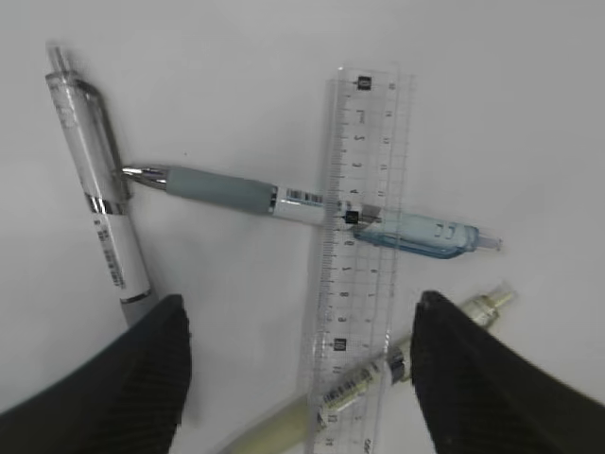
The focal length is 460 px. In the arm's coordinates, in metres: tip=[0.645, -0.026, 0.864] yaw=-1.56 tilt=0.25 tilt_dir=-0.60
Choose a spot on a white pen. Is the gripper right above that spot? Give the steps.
White pen: pixel (104, 236)
Where the gripper would land: (273, 236)
Error right in the image: about -0.061 m
Error up in the image: about 0.005 m
Image right, in the arm's axes = (cos(yaw), sin(yaw)) = (cos(-1.56), sin(-1.56)) = (0.011, -1.000)
Image up, in the arm's axes = (-sin(yaw), cos(yaw)) = (1.000, 0.011)
Move = error right * image right + error up * image up = -0.061 * (0.011, -1.000) + 0.005 * (1.000, 0.011) = (0.004, 0.061) m
New position = tip + move = (0.645, -0.026) + (0.004, 0.061) = (0.649, 0.035) m
Length of the move = sqrt(0.004^2 + 0.061^2) = 0.061 m
Lined up (within 0.02 m)? 0.061 >= 0.02, so no
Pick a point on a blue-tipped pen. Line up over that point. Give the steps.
Blue-tipped pen: pixel (312, 201)
Where the gripper would land: (273, 236)
Error right in the image: about 0.015 m
Error up in the image: about 0.015 m
Image right, in the arm's axes = (cos(yaw), sin(yaw)) = (cos(-1.56), sin(-1.56)) = (0.011, -1.000)
Image up, in the arm's axes = (-sin(yaw), cos(yaw)) = (1.000, 0.011)
Move = error right * image right + error up * image up = 0.015 * (0.011, -1.000) + 0.015 * (1.000, 0.011) = (0.015, -0.015) m
New position = tip + move = (0.645, -0.026) + (0.015, -0.015) = (0.660, -0.041) m
Length of the move = sqrt(0.015^2 + (-0.015)^2) = 0.021 m
Lined up to begin with (within 0.02 m)? 0.021 >= 0.02, so no
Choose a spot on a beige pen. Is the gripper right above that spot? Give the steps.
Beige pen: pixel (359, 383)
Where the gripper would land: (273, 236)
Error right in the image: about 0.032 m
Error up in the image: about -0.057 m
Image right, in the arm's axes = (cos(yaw), sin(yaw)) = (cos(-1.56), sin(-1.56)) = (0.011, -1.000)
Image up, in the arm's axes = (-sin(yaw), cos(yaw)) = (1.000, 0.011)
Move = error right * image right + error up * image up = 0.032 * (0.011, -1.000) + (-0.057) * (1.000, 0.011) = (-0.057, -0.033) m
New position = tip + move = (0.645, -0.026) + (-0.057, -0.033) = (0.588, -0.059) m
Length of the move = sqrt((-0.057)^2 + (-0.033)^2) = 0.066 m
Lined up (within 0.02 m)? 0.066 >= 0.02, so no
